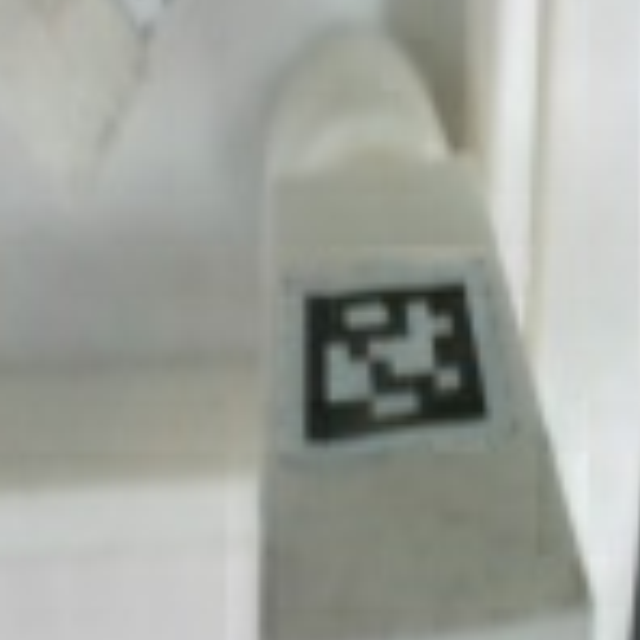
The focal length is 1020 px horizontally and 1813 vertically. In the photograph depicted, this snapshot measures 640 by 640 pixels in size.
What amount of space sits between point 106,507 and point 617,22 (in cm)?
9.3

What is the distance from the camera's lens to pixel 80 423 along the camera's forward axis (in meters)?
0.182

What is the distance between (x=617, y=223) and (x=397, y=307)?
53mm

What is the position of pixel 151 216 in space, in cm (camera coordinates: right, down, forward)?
(-3.0, -1.0, 18.5)

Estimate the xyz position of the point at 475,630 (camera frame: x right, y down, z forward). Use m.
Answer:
(0.014, 0.016, 0.093)

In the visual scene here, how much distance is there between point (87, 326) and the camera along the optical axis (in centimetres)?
19.0

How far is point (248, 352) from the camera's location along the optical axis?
0.632 feet

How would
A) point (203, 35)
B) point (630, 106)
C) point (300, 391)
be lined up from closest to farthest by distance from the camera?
1. point (300, 391)
2. point (630, 106)
3. point (203, 35)

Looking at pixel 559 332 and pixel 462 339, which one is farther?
pixel 559 332

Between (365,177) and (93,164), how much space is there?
0.129ft

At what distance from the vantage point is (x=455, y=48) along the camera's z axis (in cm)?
18.0

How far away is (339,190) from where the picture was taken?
14.4 centimetres

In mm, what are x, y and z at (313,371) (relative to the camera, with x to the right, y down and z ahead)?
(-1, 3, 119)

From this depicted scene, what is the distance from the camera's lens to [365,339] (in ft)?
0.400

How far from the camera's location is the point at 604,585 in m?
0.178

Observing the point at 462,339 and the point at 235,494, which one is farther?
the point at 235,494

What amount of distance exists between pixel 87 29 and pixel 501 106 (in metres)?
0.061

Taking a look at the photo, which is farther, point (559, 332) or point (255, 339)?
point (255, 339)

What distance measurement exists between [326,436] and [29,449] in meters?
0.083

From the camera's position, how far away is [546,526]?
10.0cm

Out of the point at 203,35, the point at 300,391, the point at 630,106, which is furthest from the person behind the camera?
the point at 203,35

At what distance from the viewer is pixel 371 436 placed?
0.363ft
